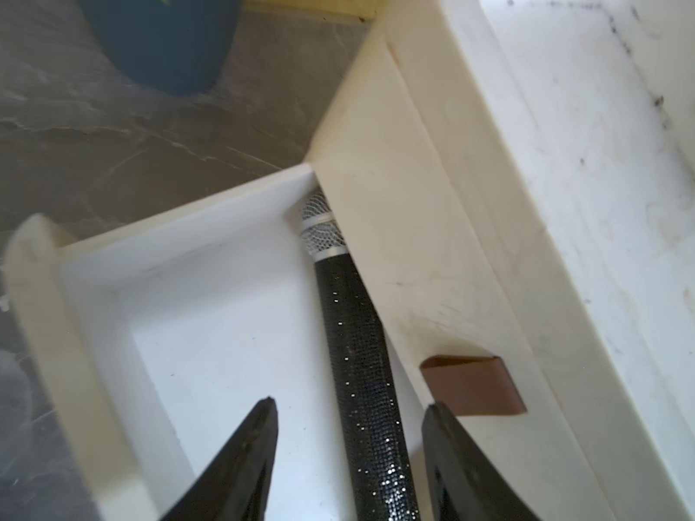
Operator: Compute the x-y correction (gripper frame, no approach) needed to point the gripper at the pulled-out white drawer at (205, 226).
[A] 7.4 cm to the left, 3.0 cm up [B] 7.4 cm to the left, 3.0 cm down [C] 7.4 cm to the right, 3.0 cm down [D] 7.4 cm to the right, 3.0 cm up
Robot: A
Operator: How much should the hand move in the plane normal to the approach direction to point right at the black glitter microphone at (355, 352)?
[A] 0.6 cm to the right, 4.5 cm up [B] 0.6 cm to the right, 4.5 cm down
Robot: B
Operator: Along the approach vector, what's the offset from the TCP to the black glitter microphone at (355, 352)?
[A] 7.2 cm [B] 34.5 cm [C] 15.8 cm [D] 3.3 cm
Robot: A
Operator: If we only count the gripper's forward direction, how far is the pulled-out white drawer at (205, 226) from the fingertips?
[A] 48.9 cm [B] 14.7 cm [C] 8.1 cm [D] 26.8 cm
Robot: C
